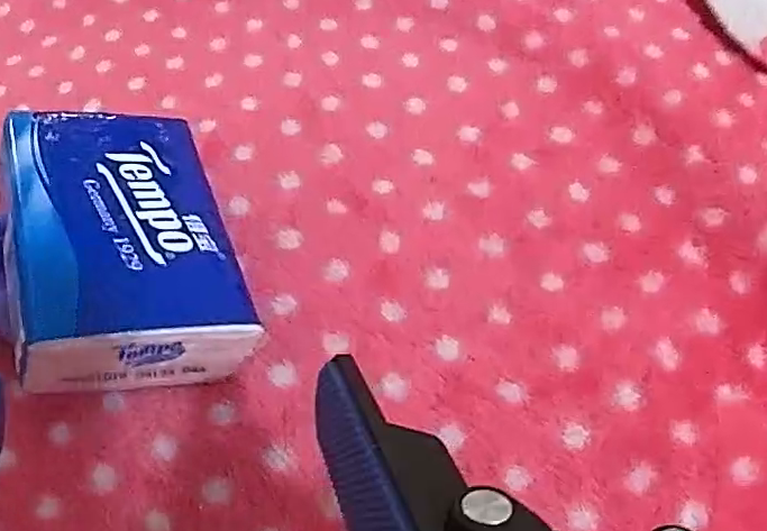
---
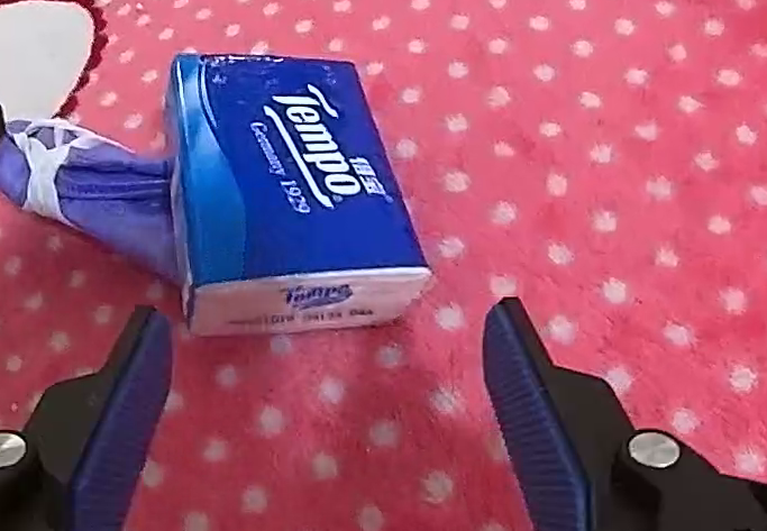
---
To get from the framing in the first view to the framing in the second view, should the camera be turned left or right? Left.
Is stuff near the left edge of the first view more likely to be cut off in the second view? No.
